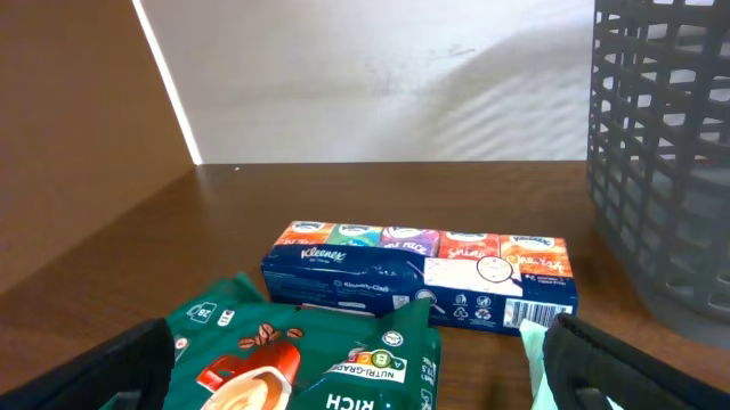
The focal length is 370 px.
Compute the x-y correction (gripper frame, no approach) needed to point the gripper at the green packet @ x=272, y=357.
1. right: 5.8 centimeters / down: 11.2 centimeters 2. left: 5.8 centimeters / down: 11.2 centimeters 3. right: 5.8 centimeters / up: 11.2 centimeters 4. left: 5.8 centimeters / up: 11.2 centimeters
2
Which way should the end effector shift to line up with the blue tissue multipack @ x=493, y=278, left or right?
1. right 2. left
1
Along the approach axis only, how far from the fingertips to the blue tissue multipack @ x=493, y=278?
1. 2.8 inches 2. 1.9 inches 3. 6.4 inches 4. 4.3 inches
3
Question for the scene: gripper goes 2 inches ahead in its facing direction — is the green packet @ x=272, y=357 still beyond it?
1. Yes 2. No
1
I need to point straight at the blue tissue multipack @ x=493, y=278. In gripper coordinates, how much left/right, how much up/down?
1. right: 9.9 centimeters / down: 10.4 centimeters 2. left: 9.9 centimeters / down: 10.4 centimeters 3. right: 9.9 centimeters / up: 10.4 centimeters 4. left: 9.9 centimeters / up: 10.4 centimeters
1
